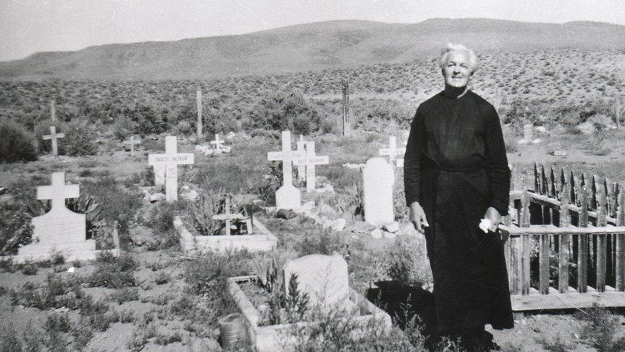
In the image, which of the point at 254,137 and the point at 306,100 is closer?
the point at 254,137

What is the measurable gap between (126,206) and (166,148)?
1606mm

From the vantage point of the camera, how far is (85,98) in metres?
39.0

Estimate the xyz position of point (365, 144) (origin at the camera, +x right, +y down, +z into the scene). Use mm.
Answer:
(2187, -1304, 22065)

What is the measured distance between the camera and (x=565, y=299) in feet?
15.5

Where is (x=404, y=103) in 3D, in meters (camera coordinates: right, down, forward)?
(6.99, -5.53, 40.47)

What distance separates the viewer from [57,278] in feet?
19.7

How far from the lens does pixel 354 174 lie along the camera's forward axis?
1372 centimetres

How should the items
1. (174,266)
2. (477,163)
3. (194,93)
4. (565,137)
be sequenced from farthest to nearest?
(194,93)
(565,137)
(174,266)
(477,163)

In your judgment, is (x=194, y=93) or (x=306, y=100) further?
(x=194, y=93)

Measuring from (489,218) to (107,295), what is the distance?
3.89m

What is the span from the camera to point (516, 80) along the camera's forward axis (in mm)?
43681

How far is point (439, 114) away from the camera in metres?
3.69

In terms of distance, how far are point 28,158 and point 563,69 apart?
4185cm

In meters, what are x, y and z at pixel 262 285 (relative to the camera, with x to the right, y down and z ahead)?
(-0.50, 1.11, 5.43)

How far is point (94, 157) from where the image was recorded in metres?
19.3

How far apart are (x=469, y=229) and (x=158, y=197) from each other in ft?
27.3

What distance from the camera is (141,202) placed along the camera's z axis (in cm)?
1036

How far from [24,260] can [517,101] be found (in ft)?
111

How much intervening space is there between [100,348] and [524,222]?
3.66m

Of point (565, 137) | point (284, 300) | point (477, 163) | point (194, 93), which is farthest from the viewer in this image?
point (194, 93)

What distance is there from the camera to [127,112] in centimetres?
2967

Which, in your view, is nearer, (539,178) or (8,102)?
(539,178)
